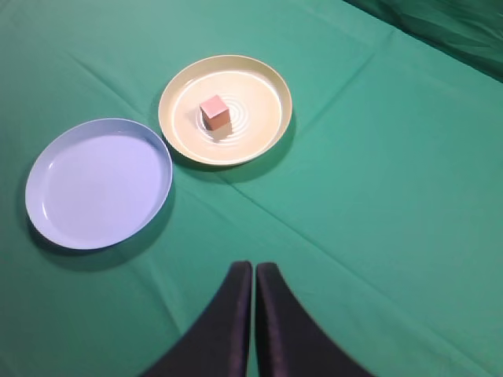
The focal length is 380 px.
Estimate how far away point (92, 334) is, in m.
0.435
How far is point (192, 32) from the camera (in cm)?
63.9
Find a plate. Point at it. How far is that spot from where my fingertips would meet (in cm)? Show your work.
Where the fingertips would meet: at (249, 255), depth ≈ 12.1 cm
Plate: at (267, 101), depth ≈ 55.9 cm
Ahead = object depth − fingertip depth = 55.9 − 12.1 = 43.8 cm
Right of the fingertips ≈ 2.2 cm
Down from the fingertips ≈ -13.1 cm
Distance = √(ahead² + right² + down²) = √(43.8² + 2.2² + (-13.1)²) = 45.8 cm
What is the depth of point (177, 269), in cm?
46.2
